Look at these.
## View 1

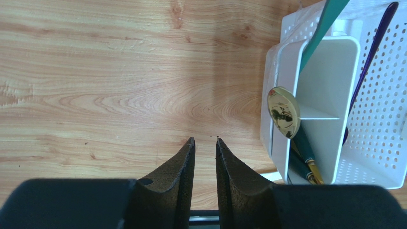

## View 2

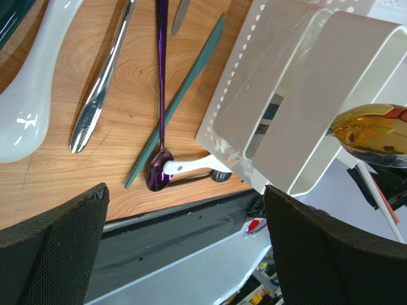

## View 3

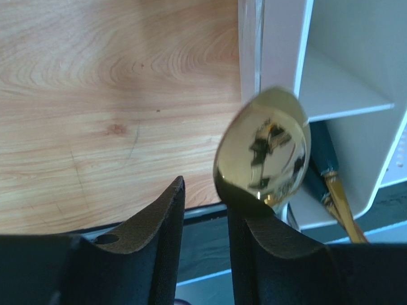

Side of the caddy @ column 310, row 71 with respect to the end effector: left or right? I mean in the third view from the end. right
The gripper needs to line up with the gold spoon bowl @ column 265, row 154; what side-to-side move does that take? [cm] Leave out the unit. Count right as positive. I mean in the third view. 1.8
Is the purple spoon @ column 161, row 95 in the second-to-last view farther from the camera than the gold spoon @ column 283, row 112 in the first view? Yes.
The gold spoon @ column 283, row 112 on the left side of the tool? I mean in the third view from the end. No.
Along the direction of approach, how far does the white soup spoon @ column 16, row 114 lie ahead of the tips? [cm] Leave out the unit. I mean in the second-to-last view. 4.1
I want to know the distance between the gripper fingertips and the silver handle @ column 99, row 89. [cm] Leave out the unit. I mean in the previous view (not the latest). 10.6
